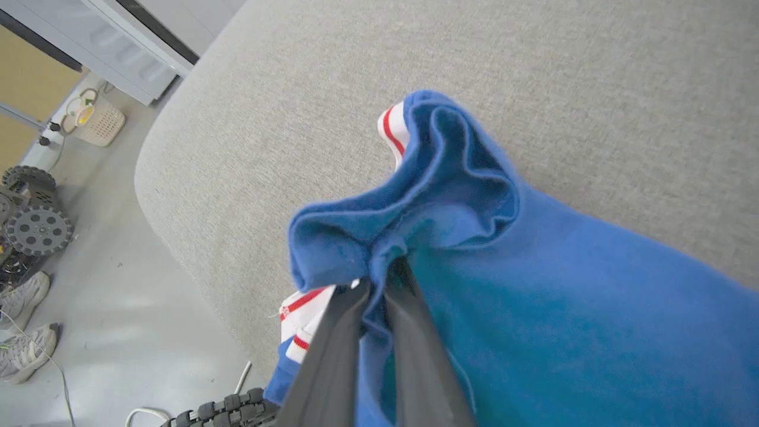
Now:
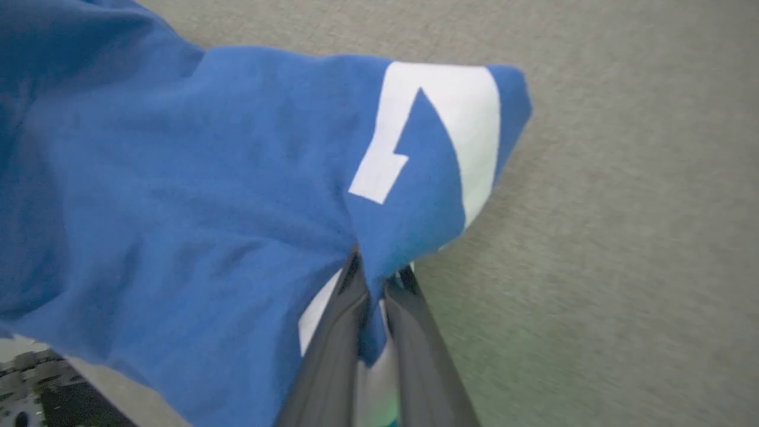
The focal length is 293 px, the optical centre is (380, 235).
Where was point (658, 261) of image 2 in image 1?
out of view
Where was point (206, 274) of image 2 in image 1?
out of view
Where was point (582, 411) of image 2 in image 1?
out of view
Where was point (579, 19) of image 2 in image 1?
out of view
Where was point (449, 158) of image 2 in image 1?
moved
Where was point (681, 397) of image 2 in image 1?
out of view
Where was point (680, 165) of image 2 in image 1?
out of view
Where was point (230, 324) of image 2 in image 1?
out of view
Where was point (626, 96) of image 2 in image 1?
out of view
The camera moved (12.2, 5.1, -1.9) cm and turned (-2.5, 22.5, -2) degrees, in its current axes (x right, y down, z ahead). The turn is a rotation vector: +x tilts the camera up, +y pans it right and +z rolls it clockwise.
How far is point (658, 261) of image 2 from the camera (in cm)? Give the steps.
Match in image 1: out of view, so can't triangulate
Depth ~ 11.8 cm
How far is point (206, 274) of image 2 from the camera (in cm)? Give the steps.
Match in image 1: out of view, so can't triangulate
Depth ~ 11.5 cm
